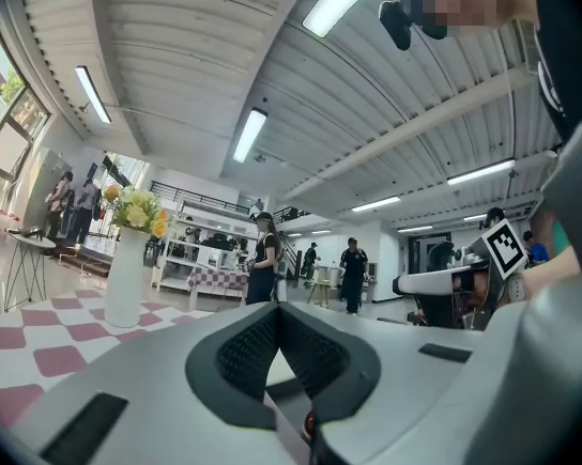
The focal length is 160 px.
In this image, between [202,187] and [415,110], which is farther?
[202,187]

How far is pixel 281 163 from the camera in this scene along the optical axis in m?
2.725

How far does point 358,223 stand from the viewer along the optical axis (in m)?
5.868

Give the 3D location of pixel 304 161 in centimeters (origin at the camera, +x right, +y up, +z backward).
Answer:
(27.6, 140.1, -301.2)

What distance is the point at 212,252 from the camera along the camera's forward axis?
1.906m

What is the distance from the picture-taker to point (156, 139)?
2413 millimetres

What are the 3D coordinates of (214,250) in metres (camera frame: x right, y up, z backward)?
(-0.952, -0.240, -1.895)

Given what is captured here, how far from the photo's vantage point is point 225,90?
4.970 feet

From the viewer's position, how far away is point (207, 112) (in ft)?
6.154

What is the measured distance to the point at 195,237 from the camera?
4.187 meters

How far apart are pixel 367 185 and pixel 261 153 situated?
8.176 feet

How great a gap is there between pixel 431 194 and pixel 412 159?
1521 mm

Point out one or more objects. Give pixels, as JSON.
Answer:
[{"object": "bottle", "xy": [309, 427]}]

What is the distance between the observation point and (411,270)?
5.770 m

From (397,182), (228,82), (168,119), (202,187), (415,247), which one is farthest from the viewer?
(415,247)

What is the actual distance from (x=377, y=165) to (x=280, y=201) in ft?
8.901

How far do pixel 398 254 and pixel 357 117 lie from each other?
563.1 centimetres

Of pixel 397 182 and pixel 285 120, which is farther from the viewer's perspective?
pixel 397 182
